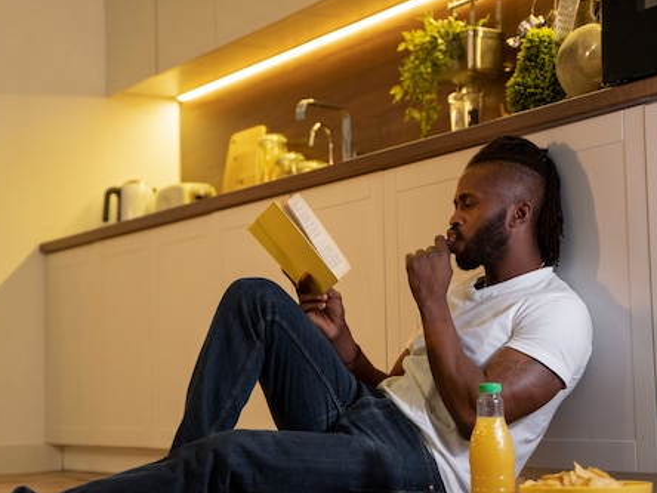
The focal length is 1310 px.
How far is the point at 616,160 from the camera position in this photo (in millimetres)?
2803

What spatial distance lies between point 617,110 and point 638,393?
0.61 metres

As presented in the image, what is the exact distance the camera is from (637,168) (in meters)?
2.75

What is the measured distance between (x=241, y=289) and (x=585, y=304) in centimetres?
75

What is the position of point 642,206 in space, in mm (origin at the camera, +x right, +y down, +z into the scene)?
(655, -83, 2729)

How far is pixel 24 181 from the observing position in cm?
556

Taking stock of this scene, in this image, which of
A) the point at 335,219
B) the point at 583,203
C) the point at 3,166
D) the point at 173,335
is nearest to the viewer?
the point at 583,203

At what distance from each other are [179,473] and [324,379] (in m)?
0.43

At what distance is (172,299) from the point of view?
4680 millimetres

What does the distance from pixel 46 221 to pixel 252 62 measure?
1.16 meters

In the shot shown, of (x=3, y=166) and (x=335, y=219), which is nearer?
(x=335, y=219)

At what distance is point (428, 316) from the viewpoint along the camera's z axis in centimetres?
254

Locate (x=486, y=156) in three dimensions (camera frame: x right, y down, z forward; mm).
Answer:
(346, -198, 2879)

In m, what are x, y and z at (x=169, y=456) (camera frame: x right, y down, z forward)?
(-0.30, 0.39, 2.42)

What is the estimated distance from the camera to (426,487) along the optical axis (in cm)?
253

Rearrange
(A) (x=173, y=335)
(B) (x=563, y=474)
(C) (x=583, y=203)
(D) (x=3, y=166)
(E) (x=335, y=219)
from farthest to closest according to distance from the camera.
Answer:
1. (D) (x=3, y=166)
2. (A) (x=173, y=335)
3. (E) (x=335, y=219)
4. (C) (x=583, y=203)
5. (B) (x=563, y=474)

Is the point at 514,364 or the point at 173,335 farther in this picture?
the point at 173,335

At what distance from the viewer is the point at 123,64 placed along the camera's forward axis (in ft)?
18.5

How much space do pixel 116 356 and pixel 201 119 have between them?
126 cm

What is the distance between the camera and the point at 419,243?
3.37 meters

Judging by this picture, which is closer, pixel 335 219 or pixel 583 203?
pixel 583 203

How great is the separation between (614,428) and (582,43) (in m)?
0.91

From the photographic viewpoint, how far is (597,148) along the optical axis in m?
2.85
